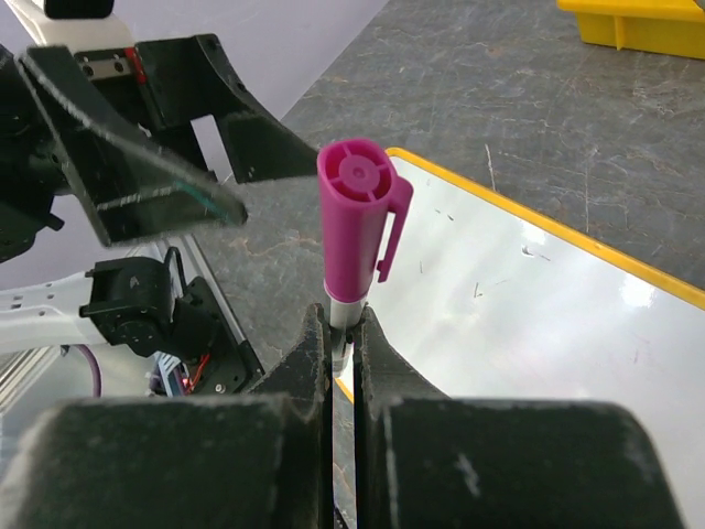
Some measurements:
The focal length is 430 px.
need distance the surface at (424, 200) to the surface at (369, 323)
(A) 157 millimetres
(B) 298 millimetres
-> A
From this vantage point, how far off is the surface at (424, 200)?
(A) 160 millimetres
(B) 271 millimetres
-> B
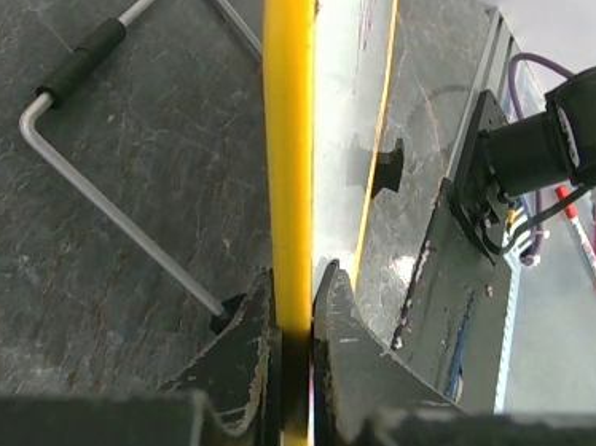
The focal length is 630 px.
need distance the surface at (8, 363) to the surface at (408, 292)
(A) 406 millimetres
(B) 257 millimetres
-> B
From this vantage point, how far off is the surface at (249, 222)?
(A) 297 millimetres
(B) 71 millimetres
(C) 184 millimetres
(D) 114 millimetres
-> A
